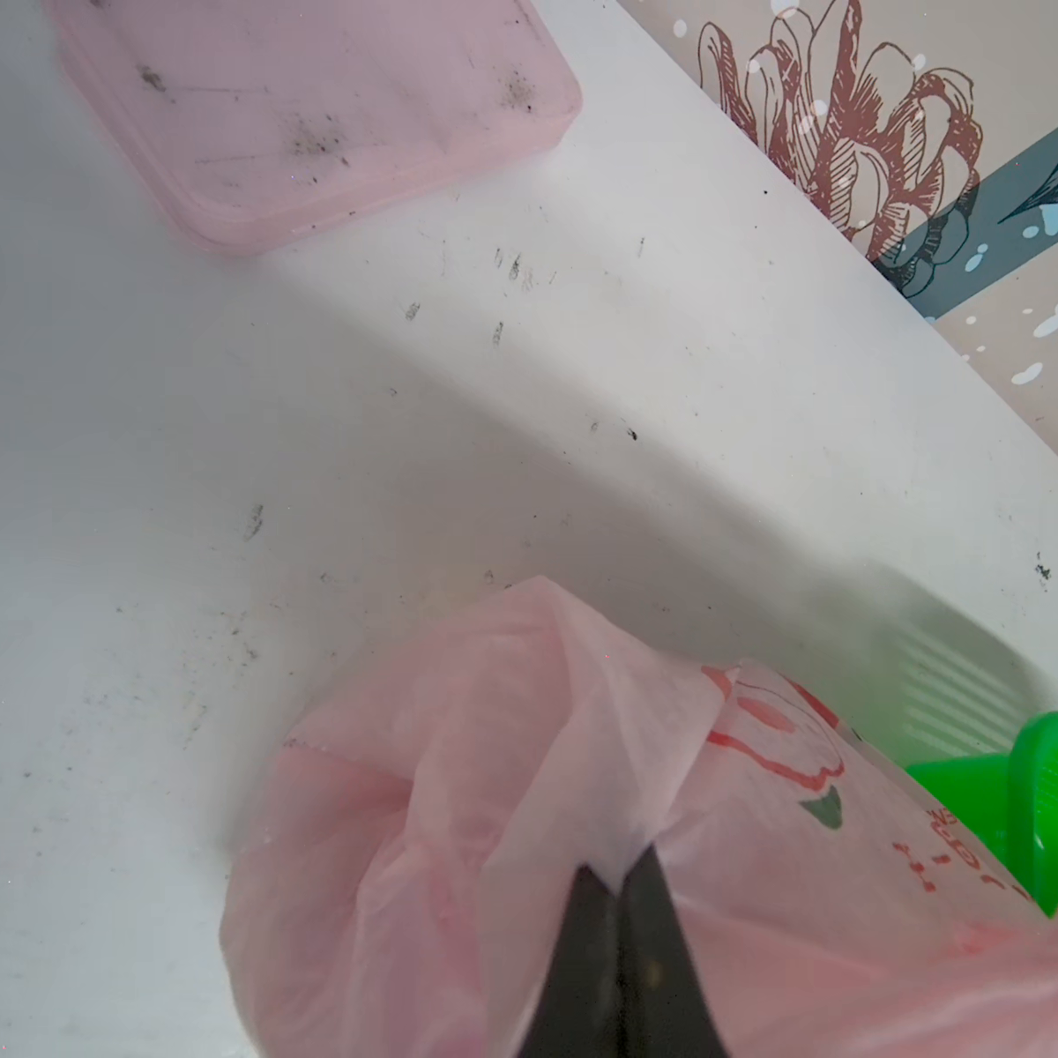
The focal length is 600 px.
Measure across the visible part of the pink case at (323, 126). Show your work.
Real span ≈ 19.0 cm
Endpoints: (107, 126), (566, 126)
Span in pixels = 566 - 107 = 459 px
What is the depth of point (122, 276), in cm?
20.9
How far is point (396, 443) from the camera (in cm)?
25.0
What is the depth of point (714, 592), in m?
0.33
